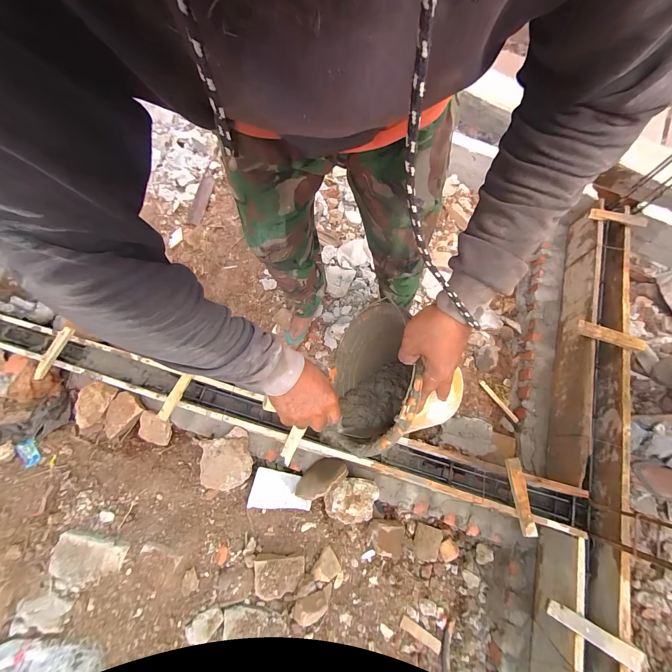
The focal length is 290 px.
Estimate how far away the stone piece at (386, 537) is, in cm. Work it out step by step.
Endpoints: (386, 521), (386, 557)
Real size: about 11.8 cm
Size in the image = 557 - 521 = 36 px
Depth = focal length * real size / size in the image = 290 * 11.8 / 36 = 95.1 cm
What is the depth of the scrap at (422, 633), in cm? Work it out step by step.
Endpoints: (401, 620), (440, 650)
Real size: about 14.6 cm
Size in the image = sqrt((440 - 401)^2 + (650 - 620)^2) = 49 px
Depth = focal length * real size / size in the image = 290 * 14.6 / 49 = 86.4 cm
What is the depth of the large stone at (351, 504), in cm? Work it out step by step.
Endpoints: (323, 498), (378, 498)
Real size: about 17.3 cm
Size in the image = 378 - 323 = 55 px
Depth = focal length * real size / size in the image = 290 * 17.3 / 55 = 91.2 cm
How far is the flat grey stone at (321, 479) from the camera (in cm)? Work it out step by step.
Endpoints: (298, 497), (341, 459)
Real size: about 18.3 cm
Size in the image = sqrt((341 - 298)^2 + (497 - 459)^2) = 57 px
Depth = focal length * real size / size in the image = 290 * 18.3 / 57 = 93.1 cm
